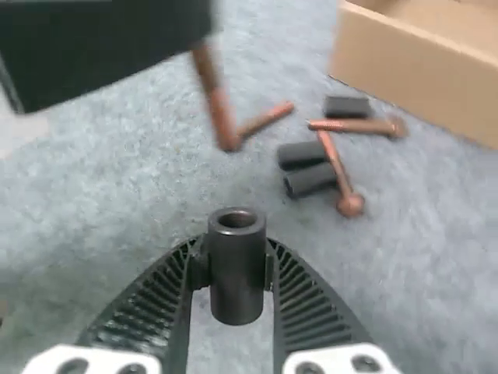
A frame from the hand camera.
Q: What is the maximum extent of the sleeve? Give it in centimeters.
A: about 4.2 cm
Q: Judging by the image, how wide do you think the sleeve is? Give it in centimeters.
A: about 1.9 cm
